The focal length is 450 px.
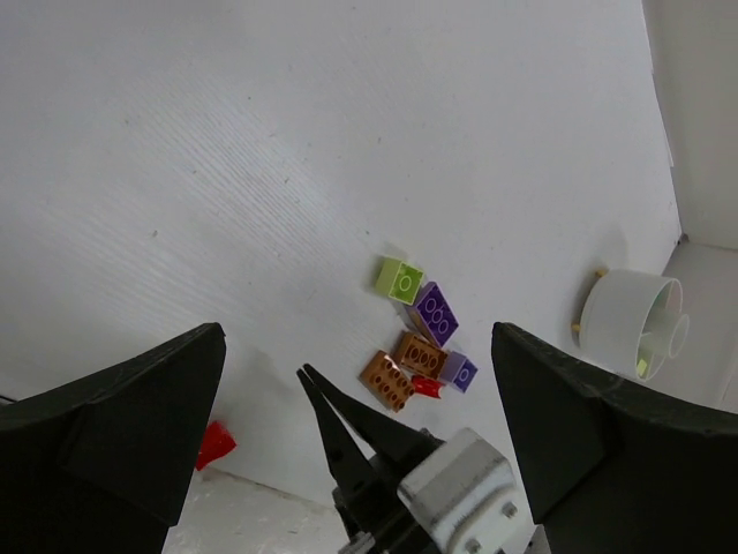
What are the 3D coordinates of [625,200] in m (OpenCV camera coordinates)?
(0.379, -0.124, 0.669)

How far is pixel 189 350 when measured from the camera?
126 millimetres

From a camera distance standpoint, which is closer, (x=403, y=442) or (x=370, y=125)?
(x=403, y=442)

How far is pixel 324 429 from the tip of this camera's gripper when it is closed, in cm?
14.2

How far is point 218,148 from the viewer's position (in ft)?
0.915

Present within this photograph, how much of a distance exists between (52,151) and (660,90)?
784mm

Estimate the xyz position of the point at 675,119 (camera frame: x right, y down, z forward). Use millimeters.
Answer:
(493, -266, 726)

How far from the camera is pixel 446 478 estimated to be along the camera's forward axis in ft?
0.561

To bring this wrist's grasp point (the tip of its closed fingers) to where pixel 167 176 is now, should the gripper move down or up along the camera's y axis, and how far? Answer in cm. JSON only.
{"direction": "up", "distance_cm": 7.9}

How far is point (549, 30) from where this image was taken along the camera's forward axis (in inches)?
18.07

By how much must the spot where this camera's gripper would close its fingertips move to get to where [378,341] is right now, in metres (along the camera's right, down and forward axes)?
(0.012, 0.036, 0.258)

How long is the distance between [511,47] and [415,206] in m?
0.186

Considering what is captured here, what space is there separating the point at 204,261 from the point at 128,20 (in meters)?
0.137

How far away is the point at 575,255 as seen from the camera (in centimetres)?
60.9

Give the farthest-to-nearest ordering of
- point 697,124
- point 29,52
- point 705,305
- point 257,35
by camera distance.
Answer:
point 705,305 → point 697,124 → point 257,35 → point 29,52

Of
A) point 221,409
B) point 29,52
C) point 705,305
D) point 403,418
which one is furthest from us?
point 705,305

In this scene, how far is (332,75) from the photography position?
1.038 feet

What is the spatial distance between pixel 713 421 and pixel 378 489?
0.589ft

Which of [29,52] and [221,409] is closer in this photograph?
[29,52]

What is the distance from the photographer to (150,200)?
10.30 inches

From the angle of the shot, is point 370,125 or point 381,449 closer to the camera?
point 381,449

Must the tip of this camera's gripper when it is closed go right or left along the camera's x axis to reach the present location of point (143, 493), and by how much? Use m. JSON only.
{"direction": "left", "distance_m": 0.046}

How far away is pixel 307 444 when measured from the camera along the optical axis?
0.384m

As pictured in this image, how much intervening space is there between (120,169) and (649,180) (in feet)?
2.450

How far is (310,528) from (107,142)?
35.2 centimetres

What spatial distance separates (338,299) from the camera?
36.7 centimetres

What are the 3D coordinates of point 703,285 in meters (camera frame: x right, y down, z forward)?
(0.663, 0.004, 0.892)
